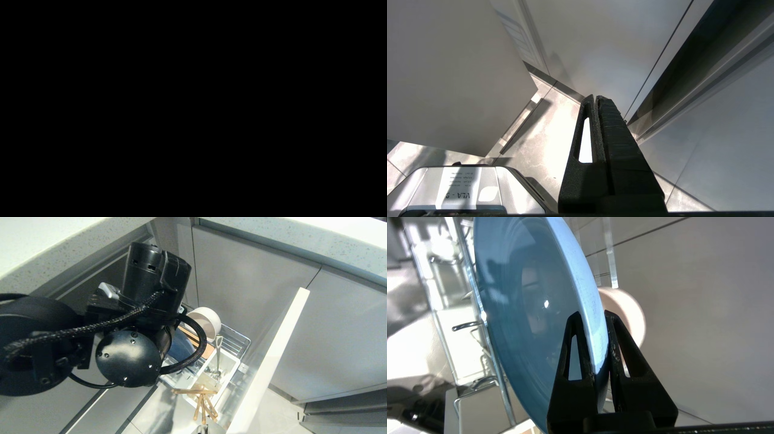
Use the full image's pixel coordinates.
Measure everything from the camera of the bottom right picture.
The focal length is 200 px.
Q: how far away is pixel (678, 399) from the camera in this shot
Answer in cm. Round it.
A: 33cm
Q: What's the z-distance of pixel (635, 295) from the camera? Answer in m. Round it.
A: 0.35m
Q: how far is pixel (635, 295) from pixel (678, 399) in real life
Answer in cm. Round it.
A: 19cm
